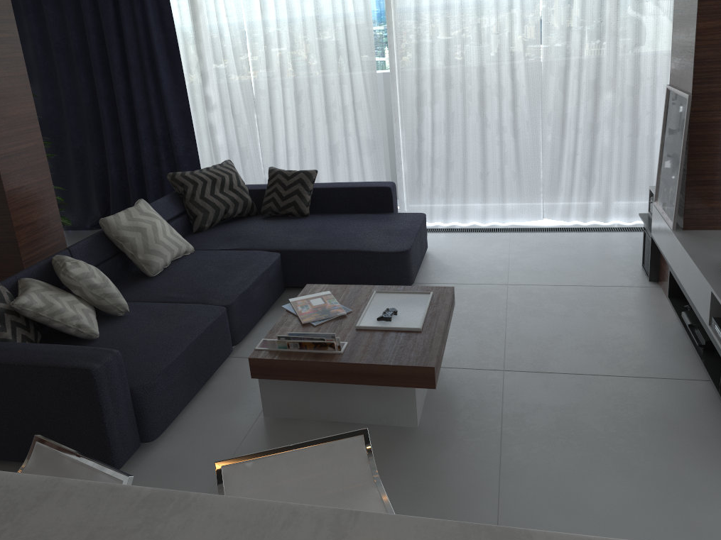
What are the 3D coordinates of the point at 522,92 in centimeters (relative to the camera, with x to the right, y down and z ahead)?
(126, -138, 479)

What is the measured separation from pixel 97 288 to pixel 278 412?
3.80ft

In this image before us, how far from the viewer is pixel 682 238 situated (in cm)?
316

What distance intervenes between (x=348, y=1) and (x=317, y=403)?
341cm

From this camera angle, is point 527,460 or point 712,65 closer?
point 527,460

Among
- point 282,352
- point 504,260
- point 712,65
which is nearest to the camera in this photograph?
point 282,352

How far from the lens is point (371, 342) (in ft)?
9.07

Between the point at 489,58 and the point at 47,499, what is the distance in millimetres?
4341

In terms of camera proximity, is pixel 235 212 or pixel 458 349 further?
pixel 235 212

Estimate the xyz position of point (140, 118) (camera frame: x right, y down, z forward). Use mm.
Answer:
(-1986, -1362, 5560)

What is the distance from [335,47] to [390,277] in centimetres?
215

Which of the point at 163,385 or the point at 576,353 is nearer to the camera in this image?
the point at 163,385

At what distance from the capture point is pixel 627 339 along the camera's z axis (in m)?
3.28

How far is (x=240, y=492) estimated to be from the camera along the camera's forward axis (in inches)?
58.7

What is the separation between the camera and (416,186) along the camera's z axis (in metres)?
5.24

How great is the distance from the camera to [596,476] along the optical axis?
2.38 m

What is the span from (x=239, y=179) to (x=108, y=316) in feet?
6.03

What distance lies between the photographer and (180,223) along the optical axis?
4561mm

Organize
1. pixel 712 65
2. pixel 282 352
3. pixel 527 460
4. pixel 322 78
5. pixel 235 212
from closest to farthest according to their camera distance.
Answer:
pixel 527 460 → pixel 282 352 → pixel 712 65 → pixel 235 212 → pixel 322 78

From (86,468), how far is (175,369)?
1.34 metres

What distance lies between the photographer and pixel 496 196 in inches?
203

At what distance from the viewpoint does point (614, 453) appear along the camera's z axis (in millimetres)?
2488

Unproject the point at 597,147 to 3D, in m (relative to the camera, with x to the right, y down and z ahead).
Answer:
(1.84, -0.95, 4.79)
